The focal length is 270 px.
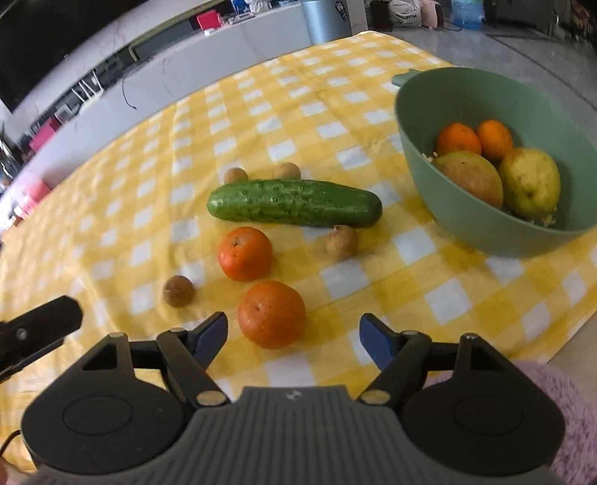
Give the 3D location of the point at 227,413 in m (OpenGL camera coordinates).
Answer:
(-0.014, -0.034, -0.050)

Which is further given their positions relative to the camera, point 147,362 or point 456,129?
point 456,129

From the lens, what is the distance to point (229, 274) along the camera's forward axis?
0.680 ft

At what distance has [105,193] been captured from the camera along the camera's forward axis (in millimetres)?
361

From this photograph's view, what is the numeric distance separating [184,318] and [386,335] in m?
0.18

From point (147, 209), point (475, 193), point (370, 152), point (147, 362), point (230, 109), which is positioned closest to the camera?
point (147, 362)

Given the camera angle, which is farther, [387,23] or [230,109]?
[387,23]

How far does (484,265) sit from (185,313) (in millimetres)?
245

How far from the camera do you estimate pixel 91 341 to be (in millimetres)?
233

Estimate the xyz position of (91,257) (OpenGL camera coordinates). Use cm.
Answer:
(-25.9, -0.8, -29.1)

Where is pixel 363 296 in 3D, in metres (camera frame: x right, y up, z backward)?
(0.050, -0.032, -0.195)

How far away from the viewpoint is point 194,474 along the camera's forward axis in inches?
1.31

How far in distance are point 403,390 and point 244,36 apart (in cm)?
170.3

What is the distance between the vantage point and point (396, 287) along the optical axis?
0.19 metres

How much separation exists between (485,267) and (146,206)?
0.36 m

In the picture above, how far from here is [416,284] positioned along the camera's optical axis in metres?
0.19

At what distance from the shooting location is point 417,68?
13.06 inches

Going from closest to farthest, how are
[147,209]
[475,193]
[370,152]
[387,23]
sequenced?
[475,193] < [370,152] < [147,209] < [387,23]

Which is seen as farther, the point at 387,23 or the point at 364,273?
the point at 387,23

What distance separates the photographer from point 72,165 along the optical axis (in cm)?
136.1

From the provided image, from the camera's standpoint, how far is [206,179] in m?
0.30

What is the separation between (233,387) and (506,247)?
20.9 centimetres
